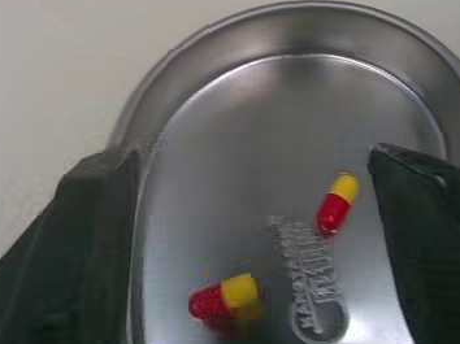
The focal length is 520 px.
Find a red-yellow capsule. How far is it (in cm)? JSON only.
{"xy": [218, 305], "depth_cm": 13.8}
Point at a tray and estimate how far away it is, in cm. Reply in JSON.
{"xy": [274, 101], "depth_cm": 18.1}
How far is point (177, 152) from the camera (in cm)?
17.3
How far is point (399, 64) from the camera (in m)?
0.171
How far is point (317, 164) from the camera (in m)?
0.166
